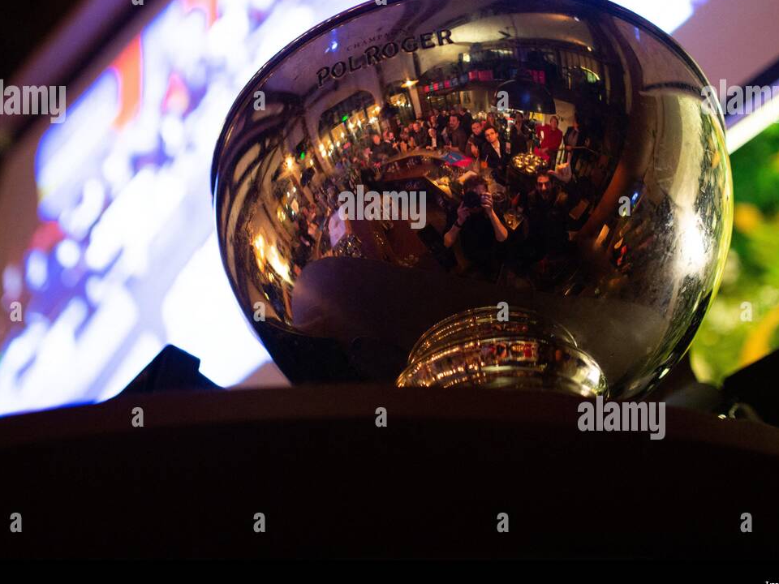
- lens-to-chrome champagne bucket distance: 1.116 m
